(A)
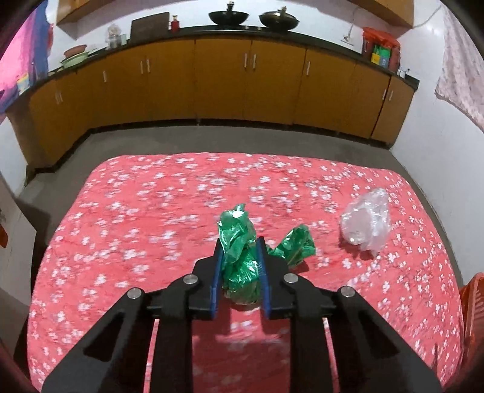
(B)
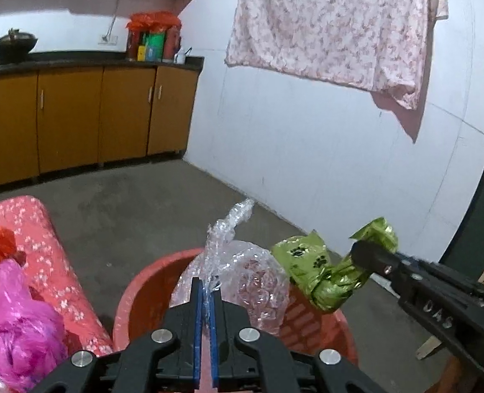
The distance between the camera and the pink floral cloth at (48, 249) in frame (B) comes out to 10.2 inches.
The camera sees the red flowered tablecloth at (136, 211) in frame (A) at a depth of 6.8 inches.
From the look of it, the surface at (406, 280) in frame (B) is 4.4 inches from the camera.
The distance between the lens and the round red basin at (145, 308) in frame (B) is 10.3 inches.
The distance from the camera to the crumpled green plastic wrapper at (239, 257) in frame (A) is 4.1 inches.
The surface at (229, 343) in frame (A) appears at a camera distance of 3.9 inches.
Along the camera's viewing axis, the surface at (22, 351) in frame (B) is 4.0 inches out.
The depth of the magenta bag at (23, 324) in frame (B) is 4.7 inches.
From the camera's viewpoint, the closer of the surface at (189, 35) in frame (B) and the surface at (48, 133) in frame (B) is the surface at (48, 133) in frame (B).
